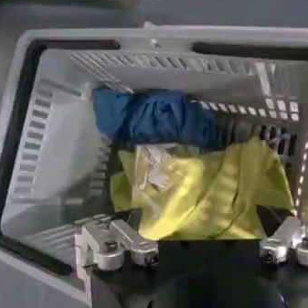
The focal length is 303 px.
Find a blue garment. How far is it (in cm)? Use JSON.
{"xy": [155, 118], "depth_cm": 47.4}
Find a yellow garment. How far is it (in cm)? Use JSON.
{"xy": [207, 191], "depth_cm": 44.4}
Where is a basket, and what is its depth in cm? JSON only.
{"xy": [171, 38], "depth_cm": 32.6}
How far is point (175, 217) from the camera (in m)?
0.43
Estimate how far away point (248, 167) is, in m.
0.43
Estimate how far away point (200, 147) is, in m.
0.47
